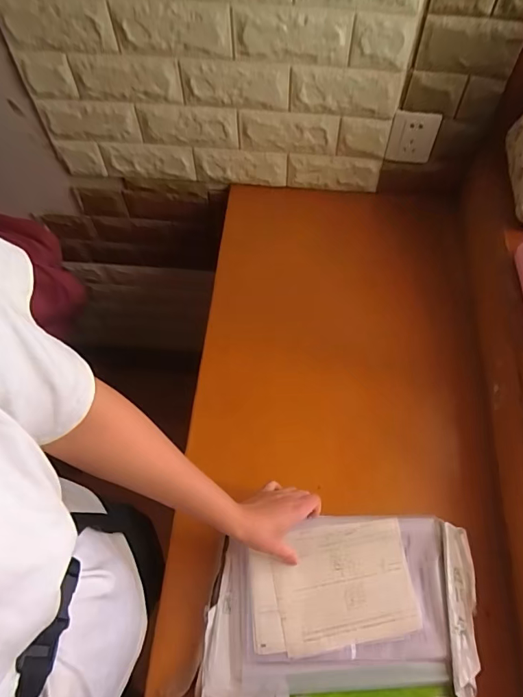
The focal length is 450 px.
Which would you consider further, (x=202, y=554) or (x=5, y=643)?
(x=202, y=554)

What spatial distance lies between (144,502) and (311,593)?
0.402 m

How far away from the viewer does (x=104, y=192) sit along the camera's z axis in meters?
1.148

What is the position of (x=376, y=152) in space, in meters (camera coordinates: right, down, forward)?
(0.233, -0.361, 0.989)

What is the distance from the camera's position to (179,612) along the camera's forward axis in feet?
1.900

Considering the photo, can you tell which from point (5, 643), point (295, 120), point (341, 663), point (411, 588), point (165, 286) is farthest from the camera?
point (165, 286)

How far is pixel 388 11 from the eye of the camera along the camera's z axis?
823mm

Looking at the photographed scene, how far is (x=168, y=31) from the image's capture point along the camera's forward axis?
2.898 ft

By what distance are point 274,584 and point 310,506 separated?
0.385 ft

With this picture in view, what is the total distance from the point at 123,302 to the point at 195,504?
1.089 m

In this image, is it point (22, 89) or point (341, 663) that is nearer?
point (341, 663)

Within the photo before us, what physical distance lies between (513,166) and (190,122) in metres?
0.597

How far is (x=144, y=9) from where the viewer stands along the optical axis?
2.861 feet

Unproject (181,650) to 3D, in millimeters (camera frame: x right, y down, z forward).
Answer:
(-112, 424, 545)

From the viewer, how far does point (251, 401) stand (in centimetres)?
85.8

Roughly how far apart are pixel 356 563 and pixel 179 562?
0.261m

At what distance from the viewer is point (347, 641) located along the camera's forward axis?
1.606ft

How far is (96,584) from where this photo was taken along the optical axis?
38.4cm

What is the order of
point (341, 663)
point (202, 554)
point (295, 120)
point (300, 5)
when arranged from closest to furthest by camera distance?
point (341, 663) → point (202, 554) → point (300, 5) → point (295, 120)

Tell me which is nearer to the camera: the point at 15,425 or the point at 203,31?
the point at 15,425

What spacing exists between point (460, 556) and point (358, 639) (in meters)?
0.181

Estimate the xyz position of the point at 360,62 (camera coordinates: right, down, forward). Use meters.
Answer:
(0.173, -0.457, 0.883)

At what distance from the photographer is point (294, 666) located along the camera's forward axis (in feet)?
1.552
